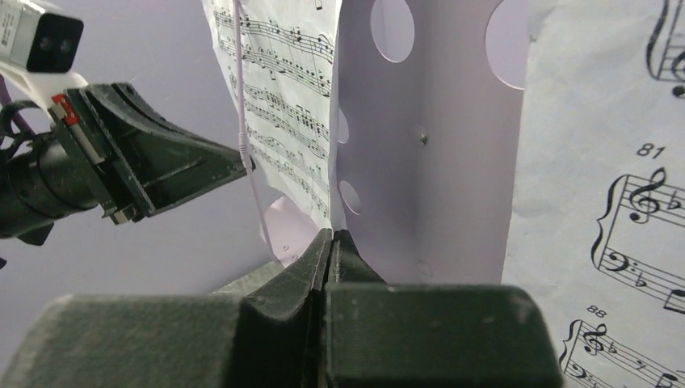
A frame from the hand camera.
Operator: fingertips—the page @ [595, 246] distance? Use a full sentence.
Robot: The gap between the jaw tips and the page @ [595, 246] is about 9.5 centimetres.
